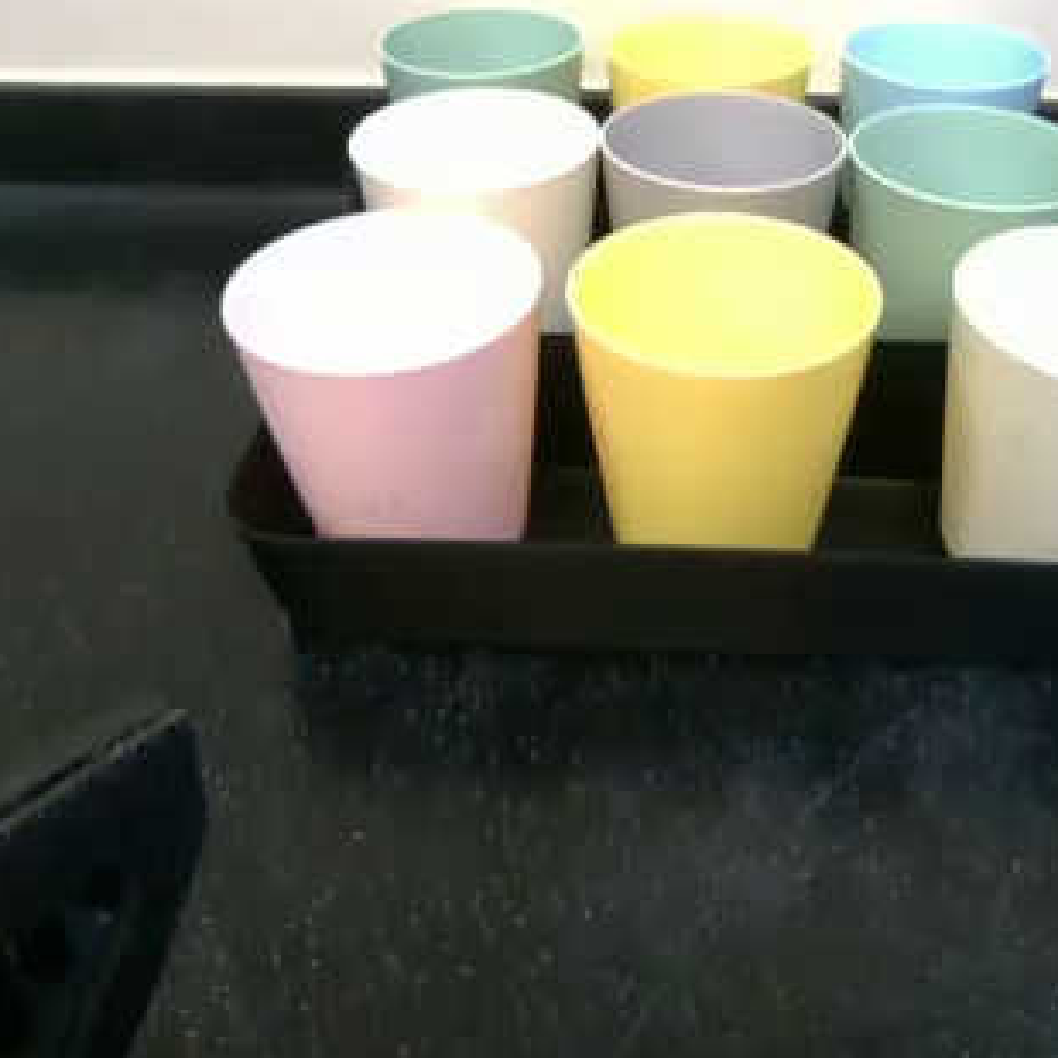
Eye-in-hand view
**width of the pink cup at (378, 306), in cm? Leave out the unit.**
6.3

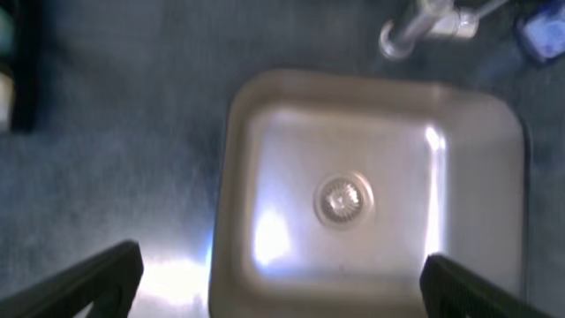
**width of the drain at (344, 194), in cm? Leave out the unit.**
7.7

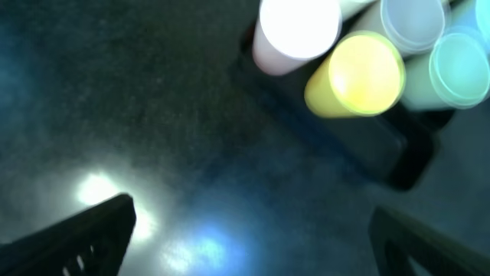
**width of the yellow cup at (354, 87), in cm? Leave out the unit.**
7.4

